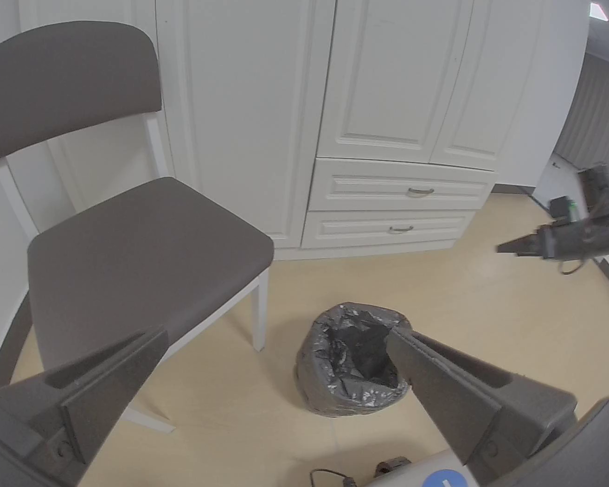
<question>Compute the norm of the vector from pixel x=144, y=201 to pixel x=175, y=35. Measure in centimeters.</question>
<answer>Approx. 37.8 centimetres</answer>
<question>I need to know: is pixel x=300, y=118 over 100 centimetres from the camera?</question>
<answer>Nope</answer>
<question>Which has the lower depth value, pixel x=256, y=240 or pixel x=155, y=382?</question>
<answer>Pixel x=256, y=240</answer>
